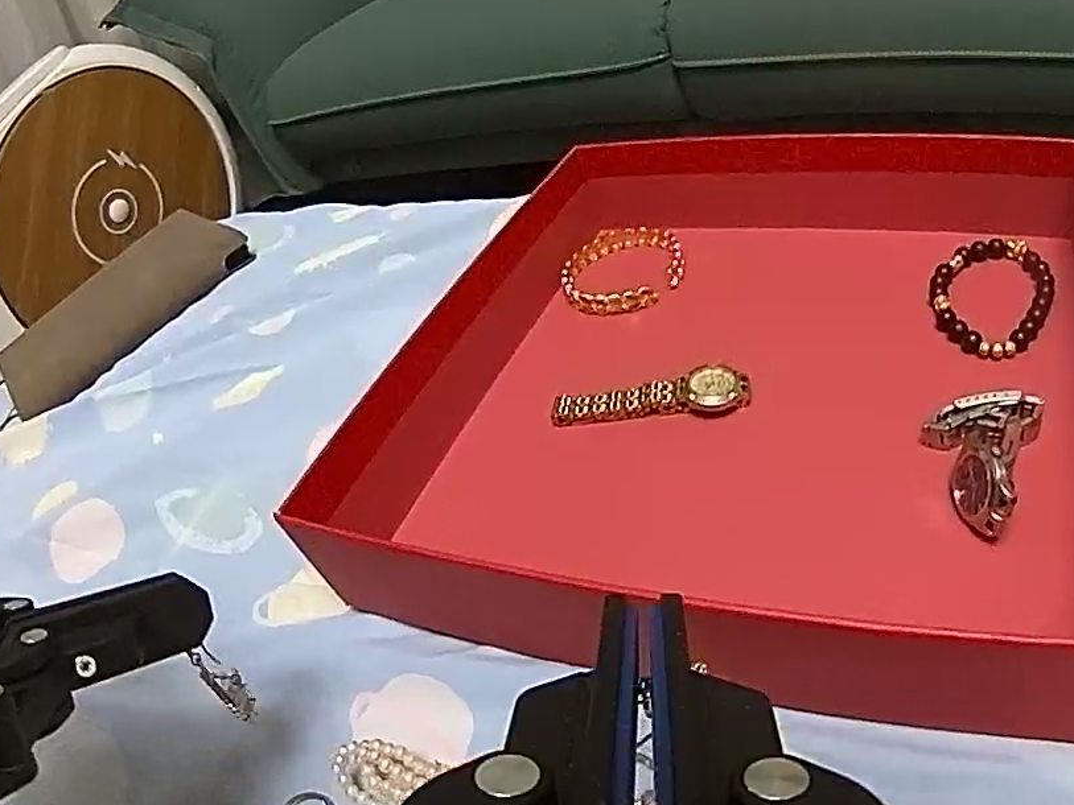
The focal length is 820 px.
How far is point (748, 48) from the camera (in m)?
0.836
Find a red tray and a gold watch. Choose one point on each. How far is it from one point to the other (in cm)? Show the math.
Red tray: pixel (828, 576), depth: about 22.9 cm
Gold watch: pixel (711, 391), depth: about 29.1 cm
Offset across the image: about 6.2 cm
Depth offset = 29.1 - 22.9 = 6.2 cm
Straight-line distance = sqrt(offset across the image^2 + depth offset^2) = sqrt(6.2^2 + 6.2^2) = 8.8 cm
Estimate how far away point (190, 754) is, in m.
0.225
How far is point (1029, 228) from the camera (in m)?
0.324
